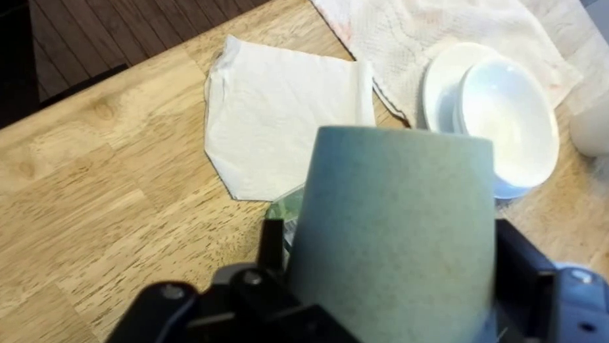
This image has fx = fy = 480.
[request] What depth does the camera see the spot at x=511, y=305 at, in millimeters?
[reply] Depth: 142 millimeters.
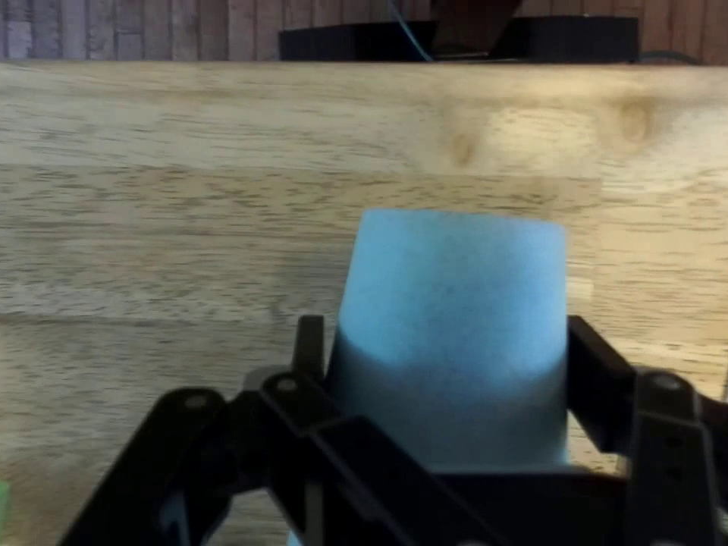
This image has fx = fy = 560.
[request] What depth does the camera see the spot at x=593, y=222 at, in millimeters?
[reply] Depth: 226 millimeters.
